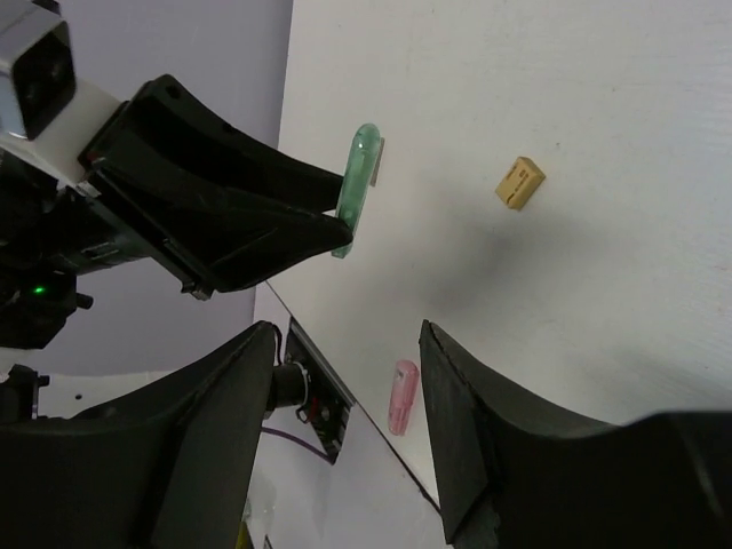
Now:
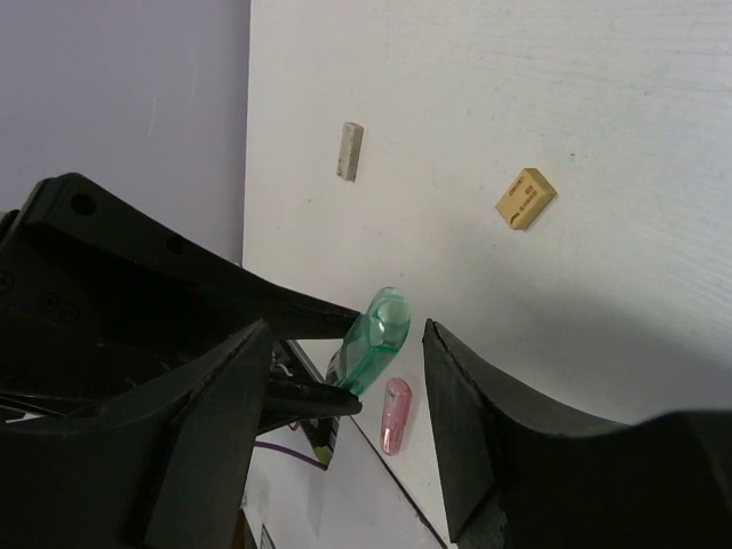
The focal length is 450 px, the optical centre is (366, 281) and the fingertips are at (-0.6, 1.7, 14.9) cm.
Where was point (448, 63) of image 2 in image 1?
[459, 77]
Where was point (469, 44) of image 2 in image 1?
[476, 61]
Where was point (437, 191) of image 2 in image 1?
[446, 185]
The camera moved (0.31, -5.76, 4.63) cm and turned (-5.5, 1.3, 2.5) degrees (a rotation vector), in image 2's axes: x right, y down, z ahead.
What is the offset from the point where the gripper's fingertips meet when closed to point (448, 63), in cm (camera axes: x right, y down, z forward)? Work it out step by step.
Match in image 1: (459, 77)
Lens distortion: small
Without the rotation = (459, 77) rotated by (5.5, -1.3, -2.5) degrees = (442, 20)
Disparity in y = 20 - 63 = -43 px
Pixels from centre = 20 - 281 = -261 px
Depth = (focal length * move down - pixels from centre * move ahead) / disparity = (450 * (-5.76) - (-261) * 4.63) / (-43) = (-2592 - (-1208.43)) / (-43) = -1383.57 / (-43) = 32.2 cm
Right of the camera: about 6.0 cm
Down from the camera: about -15.7 cm
Offset = (right, down, depth) - fingertips = (6.0, -15.7, 32.2) - (-0.6, 1.7, 14.9) = (6.6, -17.4, 17.3) cm
Would closing now pinch that exact spot? no
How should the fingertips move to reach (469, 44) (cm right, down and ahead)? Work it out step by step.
Match in image 1: (476, 61)
Lens distortion: small
Without the rotation = (476, 61) rotated by (5.5, -1.3, -2.5) degrees = (460, 1)
Disparity in y = 1 - 44 = -43 px
Pixels from centre = 1 - 281 = -280 px
Depth = (focal length * move down - pixels from centre * move ahead) / disparity = (450 * (-5.76) - (-280) * 4.63) / (-43) = (-2592 - (-1296.4)) / (-43) = -1295.6 / (-43) = 30.1 cm
Right of the camera: about 7.0 cm
Down from the camera: about -16.1 cm
Offset = (right, down, depth) - fingertips = (7.0, -16.1, 30.1) - (-0.6, 1.7, 14.9) = (7.6, -17.8, 15.2) cm
Would closing now pinch that exact spot? no
